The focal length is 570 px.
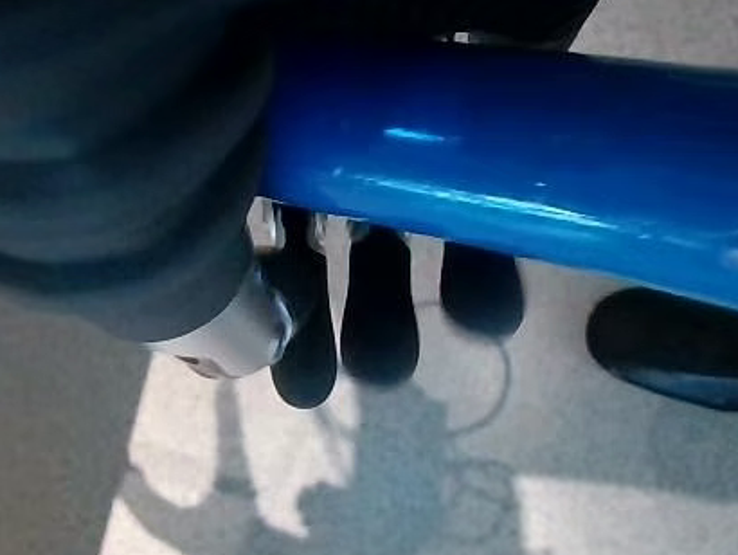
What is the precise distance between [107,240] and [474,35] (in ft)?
0.20

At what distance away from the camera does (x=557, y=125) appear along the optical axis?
78mm

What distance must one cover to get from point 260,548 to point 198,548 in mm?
45

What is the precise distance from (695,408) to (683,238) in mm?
385

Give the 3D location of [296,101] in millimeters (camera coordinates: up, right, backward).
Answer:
(25, -11, -85)

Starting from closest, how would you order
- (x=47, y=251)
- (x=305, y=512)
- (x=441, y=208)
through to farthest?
(x=47, y=251), (x=441, y=208), (x=305, y=512)

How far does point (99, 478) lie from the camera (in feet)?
1.30

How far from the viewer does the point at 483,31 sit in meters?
0.09

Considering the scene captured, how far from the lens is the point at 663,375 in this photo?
15.33 inches

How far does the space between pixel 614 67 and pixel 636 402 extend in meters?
0.38

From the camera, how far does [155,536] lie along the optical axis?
38.5cm

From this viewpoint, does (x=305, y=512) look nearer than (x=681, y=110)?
No

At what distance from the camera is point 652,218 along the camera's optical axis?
7.6 centimetres

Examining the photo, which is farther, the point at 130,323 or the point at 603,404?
the point at 603,404

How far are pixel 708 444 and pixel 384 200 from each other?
0.40 metres

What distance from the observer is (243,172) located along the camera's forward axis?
7.3cm

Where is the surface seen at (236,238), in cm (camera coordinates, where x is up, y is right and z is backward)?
(0.5, -1.8, -7.5)

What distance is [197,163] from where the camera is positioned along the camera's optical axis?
0.06 metres

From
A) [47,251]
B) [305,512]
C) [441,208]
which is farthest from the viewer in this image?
[305,512]

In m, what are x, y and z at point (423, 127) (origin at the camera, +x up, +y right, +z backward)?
(0.020, 0.007, -0.080)

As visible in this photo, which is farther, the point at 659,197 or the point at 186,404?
the point at 186,404

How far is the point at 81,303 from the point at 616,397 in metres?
0.40

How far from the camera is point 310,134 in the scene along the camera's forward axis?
0.274 feet
